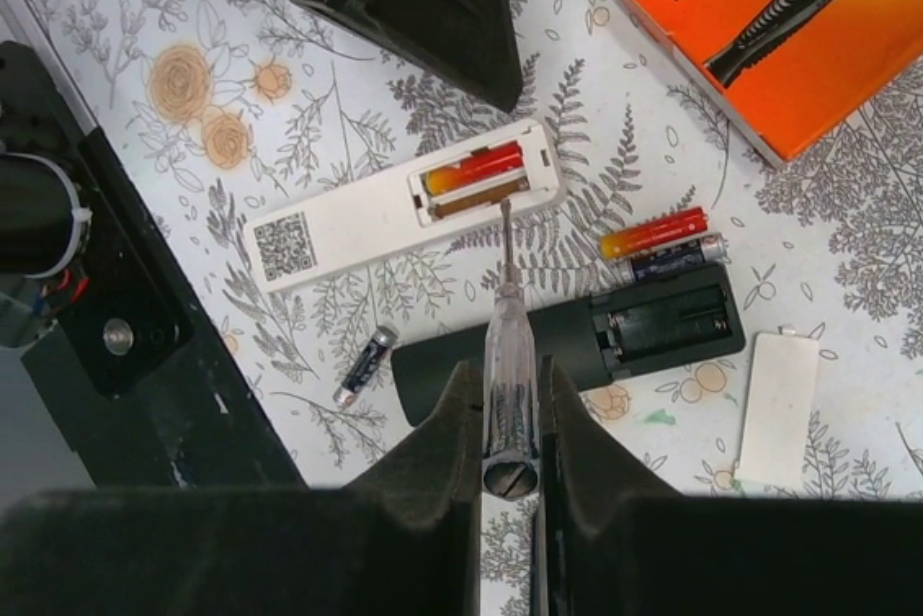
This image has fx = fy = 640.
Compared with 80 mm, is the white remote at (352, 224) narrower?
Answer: yes
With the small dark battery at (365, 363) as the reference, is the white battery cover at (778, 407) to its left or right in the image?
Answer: right
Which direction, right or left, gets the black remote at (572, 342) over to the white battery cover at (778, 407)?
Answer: right
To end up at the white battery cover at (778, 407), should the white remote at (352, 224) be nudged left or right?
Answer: right
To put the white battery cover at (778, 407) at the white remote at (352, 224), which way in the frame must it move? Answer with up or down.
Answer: up
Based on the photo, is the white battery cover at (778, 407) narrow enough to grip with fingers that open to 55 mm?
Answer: yes
